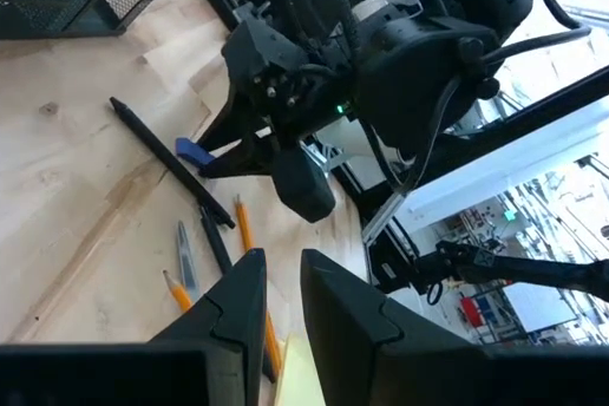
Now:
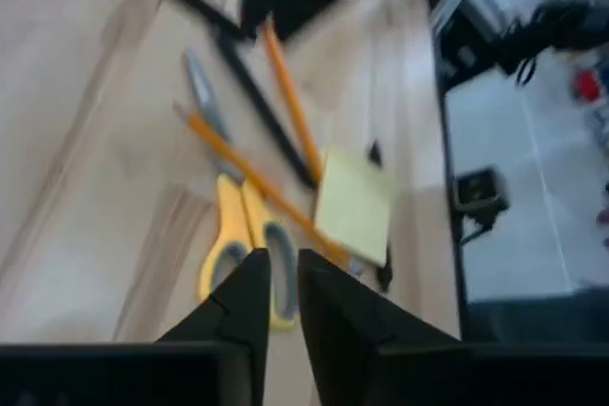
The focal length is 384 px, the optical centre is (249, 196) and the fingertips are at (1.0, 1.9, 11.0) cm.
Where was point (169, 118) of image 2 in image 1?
[158, 282]
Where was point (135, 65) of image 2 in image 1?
[132, 226]
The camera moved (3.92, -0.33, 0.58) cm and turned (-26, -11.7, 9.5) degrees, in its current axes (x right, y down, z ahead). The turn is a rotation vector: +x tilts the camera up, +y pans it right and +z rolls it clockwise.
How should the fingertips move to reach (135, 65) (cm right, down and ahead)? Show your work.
Same point in image 1: (132, 226)
Lens distortion: small
With the camera's turn undone = (132, 226) rotated by (26, 11.7, -9.5) degrees = (202, 61)
Disparity in x = 202 - 135 = 67 px
Pixels from centre = 202 - 249 = -47 px
Depth = (focal length * move right - pixels from centre * move ahead) / disparity = (384 * 3.92 - (-47) * 0.58) / 67 = (1505.28 - (-27.26)) / 67 = 1532.54 / 67 = 22.9 cm
Right of the camera = (x - centre x) * depth / focal length = (135 - 249) * 22.9 / 384 = -6.8 cm
Down from the camera = (y - centre y) * depth / focal length = (65 - 196) * 22.9 / 384 = -7.8 cm
Offset = (right, down, depth) - fingertips = (-6.8, -7.8, 22.9) - (1.0, 1.9, 11.0) = (-7.8, -9.7, 11.9) cm
Would closing now pinch that exact spot? no
